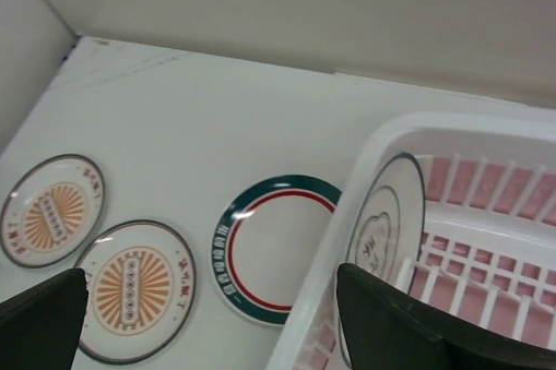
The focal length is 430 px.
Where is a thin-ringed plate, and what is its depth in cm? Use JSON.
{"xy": [138, 265], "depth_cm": 53.9}
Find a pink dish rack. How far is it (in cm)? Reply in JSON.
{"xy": [492, 265], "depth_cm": 40.4}
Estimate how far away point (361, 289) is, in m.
0.121
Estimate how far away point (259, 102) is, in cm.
59.2
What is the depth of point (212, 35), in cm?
62.9
